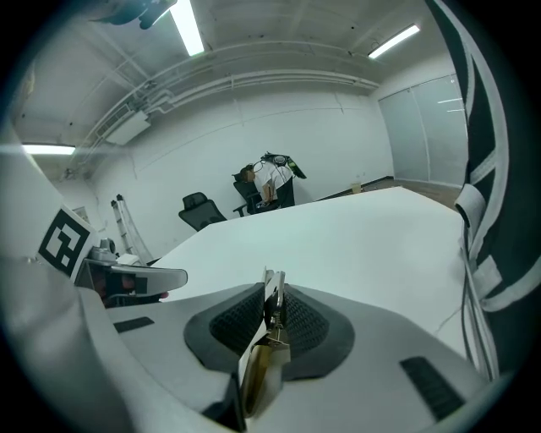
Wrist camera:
the spot at pixel column 246, row 105 camera range - 6.4 ft.
direct distance the spot at pixel column 211, row 113–the spot at pixel column 339, row 183 - 10.2 ft.
distance camera to the spot at pixel column 211, row 113 - 6.1 ft.
the spot at pixel column 186, row 132 minus the spot at pixel column 205, row 221 depth - 1.2 ft.
the spot at pixel column 339, row 183 depth from viewpoint - 9.0 ft.
camera proximity the spot at pixel column 179, row 247 vs the spot at pixel column 200, row 181 - The spot at pixel column 179, row 247.
